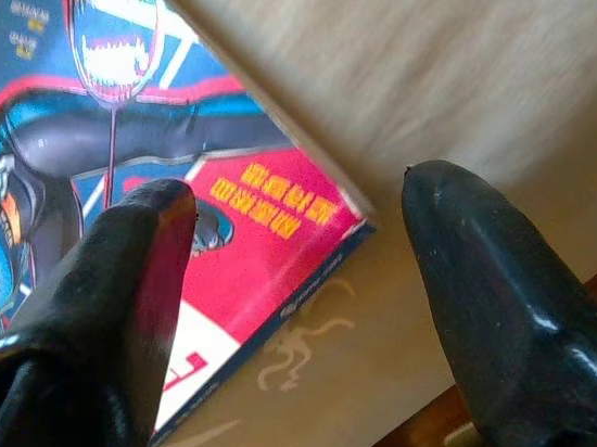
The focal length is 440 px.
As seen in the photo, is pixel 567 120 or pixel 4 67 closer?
pixel 567 120

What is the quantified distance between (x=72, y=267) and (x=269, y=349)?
8.9 cm

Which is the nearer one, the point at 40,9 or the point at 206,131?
the point at 206,131

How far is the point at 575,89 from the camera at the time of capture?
9.8 cm

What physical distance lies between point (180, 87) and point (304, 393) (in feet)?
0.346

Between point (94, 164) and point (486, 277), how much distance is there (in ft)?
0.427

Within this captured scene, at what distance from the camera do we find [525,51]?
3.92 inches

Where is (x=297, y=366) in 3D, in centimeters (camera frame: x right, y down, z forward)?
(-0.1, 4.6, 14.0)

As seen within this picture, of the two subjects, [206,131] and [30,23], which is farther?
[30,23]

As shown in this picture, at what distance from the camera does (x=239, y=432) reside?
5.99 inches

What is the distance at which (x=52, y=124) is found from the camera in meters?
0.154

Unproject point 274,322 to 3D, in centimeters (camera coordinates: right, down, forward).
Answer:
(-0.7, 2.9, 12.4)

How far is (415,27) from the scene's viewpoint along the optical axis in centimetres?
10.5

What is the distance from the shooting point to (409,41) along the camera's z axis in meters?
0.106

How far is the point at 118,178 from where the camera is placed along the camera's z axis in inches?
5.55

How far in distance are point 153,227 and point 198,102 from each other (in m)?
0.065

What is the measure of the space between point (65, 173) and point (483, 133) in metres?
0.137

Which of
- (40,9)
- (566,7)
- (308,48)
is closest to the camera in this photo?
(566,7)

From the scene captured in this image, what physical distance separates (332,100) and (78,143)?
0.091 meters

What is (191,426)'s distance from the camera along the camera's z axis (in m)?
0.154

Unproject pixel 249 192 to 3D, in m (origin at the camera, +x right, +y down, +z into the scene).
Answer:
(-0.014, -0.009, 0.120)

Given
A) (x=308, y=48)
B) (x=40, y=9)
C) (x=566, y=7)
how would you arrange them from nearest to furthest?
(x=566, y=7)
(x=308, y=48)
(x=40, y=9)

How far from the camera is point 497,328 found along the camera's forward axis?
0.062 metres
